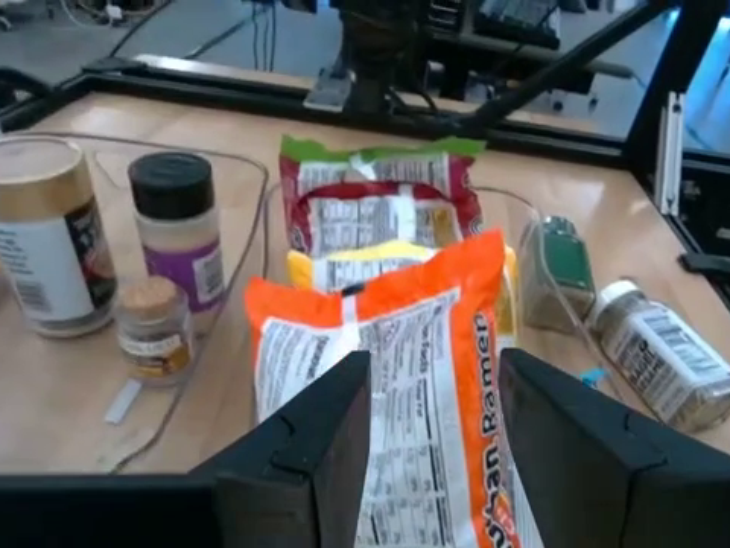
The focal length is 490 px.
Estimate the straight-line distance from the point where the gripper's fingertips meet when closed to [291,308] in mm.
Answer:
115

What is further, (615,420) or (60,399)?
(60,399)

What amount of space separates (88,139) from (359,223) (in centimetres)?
42.2

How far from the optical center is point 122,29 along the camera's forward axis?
11.933ft

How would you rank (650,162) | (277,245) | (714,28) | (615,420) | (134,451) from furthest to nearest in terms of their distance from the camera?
(650,162) → (714,28) → (277,245) → (134,451) → (615,420)

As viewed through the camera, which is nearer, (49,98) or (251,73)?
(49,98)

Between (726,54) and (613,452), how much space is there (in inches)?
241.80

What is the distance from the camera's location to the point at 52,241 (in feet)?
0.924

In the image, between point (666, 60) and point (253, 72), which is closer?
point (666, 60)

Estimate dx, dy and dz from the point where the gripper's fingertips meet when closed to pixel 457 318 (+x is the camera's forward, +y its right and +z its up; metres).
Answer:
(0.062, 0.017, 0.004)

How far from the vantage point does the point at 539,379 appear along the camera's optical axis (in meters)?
0.085

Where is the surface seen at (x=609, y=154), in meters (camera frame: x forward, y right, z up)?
(0.634, 0.322, 0.157)

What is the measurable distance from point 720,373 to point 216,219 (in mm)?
322

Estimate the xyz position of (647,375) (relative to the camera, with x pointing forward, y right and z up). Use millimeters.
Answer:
(325, 192, -69)

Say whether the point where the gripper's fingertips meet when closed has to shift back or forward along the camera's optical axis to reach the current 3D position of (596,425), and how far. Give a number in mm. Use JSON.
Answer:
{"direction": "back", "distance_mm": 41}

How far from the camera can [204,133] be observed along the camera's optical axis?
23.31 inches

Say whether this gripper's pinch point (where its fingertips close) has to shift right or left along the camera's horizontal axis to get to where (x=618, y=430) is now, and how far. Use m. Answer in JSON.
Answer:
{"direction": "right", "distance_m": 0.020}

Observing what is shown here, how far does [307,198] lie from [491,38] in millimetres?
708

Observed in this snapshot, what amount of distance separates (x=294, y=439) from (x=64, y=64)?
3613 mm

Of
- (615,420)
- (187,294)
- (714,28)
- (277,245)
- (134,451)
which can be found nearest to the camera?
(615,420)

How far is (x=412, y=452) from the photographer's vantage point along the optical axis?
0.574 ft

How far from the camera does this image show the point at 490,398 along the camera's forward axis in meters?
0.167

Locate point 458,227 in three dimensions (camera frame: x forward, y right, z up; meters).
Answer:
(0.299, 0.057, 0.028)

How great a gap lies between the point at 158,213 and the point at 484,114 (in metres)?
0.467

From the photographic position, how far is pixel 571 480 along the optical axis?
7.2cm

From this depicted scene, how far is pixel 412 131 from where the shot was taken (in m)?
0.640

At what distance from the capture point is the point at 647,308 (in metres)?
0.337
